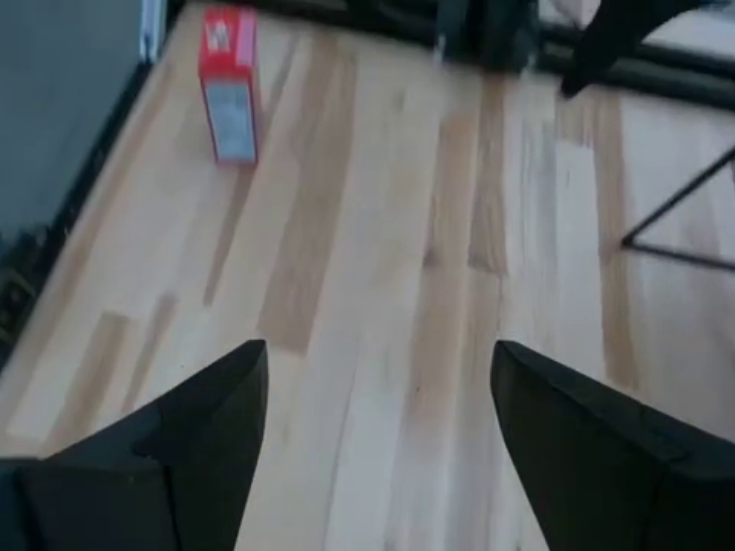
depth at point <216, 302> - 0.428 m
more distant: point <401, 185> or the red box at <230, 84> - point <401, 185>
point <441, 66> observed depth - 0.598 m
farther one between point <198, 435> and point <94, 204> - point <94, 204>
